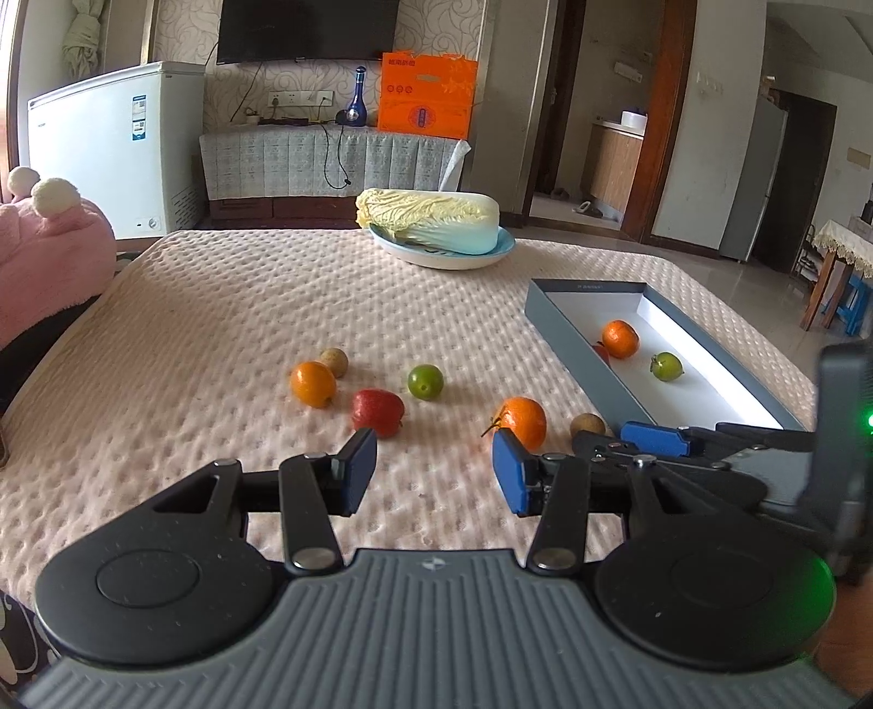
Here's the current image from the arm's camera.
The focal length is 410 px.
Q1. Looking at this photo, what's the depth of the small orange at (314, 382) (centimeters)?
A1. roughly 27.3 centimeters

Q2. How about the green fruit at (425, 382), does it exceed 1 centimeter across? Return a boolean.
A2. true

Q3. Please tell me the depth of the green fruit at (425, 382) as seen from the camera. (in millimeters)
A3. roughly 296 millimeters

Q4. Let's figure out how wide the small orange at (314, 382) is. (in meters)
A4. roughly 0.035 meters

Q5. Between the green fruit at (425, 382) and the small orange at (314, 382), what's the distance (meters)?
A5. roughly 0.080 meters

